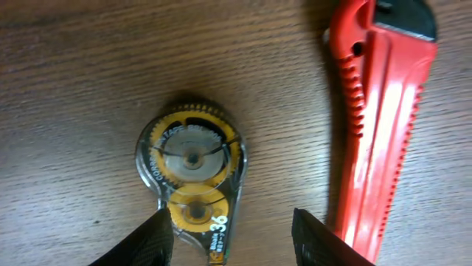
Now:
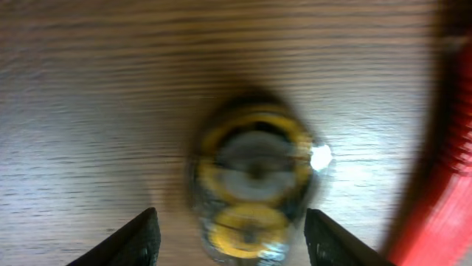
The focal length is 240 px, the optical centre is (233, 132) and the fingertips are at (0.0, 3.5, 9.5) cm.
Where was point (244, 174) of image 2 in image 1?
[185, 160]
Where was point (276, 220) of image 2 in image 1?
[219, 196]
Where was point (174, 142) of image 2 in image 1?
[130, 143]
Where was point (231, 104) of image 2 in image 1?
[168, 106]
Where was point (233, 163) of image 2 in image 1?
[175, 151]
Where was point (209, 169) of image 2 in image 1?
[157, 158]
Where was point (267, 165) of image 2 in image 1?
[202, 150]
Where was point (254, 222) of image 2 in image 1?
[200, 198]
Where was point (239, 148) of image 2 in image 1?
[177, 139]
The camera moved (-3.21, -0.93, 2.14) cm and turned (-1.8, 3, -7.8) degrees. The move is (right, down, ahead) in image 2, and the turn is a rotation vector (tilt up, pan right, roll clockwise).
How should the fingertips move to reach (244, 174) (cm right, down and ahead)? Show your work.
Same point in image 1: (185, 160)
Lens distortion: small
With the camera's turn undone = (185, 160) rotated by (1.8, -3, 7.8) degrees = (169, 145)
Shift in x = 169 - 244 = -75 px
Pixels from centre = 169 - 233 = -64 px
Depth = (focal length * move right - pixels from centre * move ahead) / shift = (240 * (-3.21) - (-64) * 2.14) / (-75) = (-770.4 - (-136.96)) / (-75) = -633.44 / (-75) = 8.4 cm
Right of the camera = (x - centre x) * depth / focal length = (244 - 233) * 8.4 / 240 = 0.4 cm
Down from the camera = (y - centre y) * depth / focal length = (174 - 132) * 8.4 / 240 = 1.5 cm
Offset = (right, down, depth) - fingertips = (0.4, 1.5, 8.4) - (0.0, 3.5, 9.5) = (0.4, -2.0, -1.1) cm
Would closing now pinch that exact spot? no
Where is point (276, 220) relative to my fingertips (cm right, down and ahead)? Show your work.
Same point in image 1: (219, 196)
Lens distortion: small
With the camera's turn undone = (219, 196) rotated by (1.8, -3, 7.8) degrees = (198, 185)
Shift in x = 198 - 276 = -78 px
Pixels from centre = 198 - 233 = -35 px
Depth = (focal length * move right - pixels from centre * move ahead) / shift = (240 * (-3.21) - (-35) * 2.14) / (-78) = (-770.4 - (-74.9)) / (-78) = -695.5 / (-78) = 8.9 cm
Right of the camera = (x - centre x) * depth / focal length = (276 - 233) * 8.9 / 240 = 1.6 cm
Down from the camera = (y - centre y) * depth / focal length = (220 - 132) * 8.9 / 240 = 3.3 cm
Offset = (right, down, depth) - fingertips = (1.6, 3.3, 8.9) - (0.0, 3.5, 9.5) = (1.6, -0.2, -0.6) cm
Would closing now pinch that exact spot? yes
